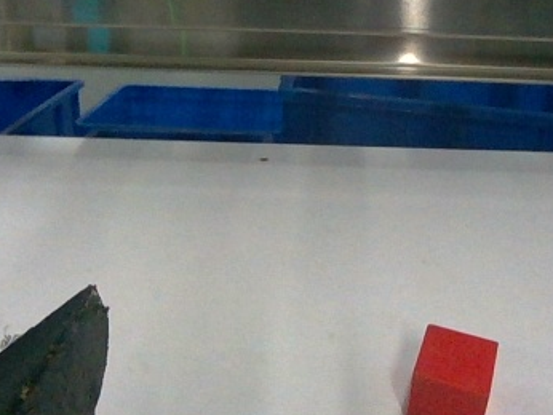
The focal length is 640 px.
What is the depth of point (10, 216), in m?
0.455
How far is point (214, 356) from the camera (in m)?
0.347
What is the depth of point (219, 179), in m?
0.503
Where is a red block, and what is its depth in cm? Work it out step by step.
Location: (449, 380)
Opposite edges: (413, 373), (489, 393)
Span in the image = √((489 − 413)² + (393 − 373)²) = 79 px
Physical span ≈ 3.4 cm
Distance from the camera = focal length × physical span / span in the image = 640 × 3.4 / 79 = 27.5 cm
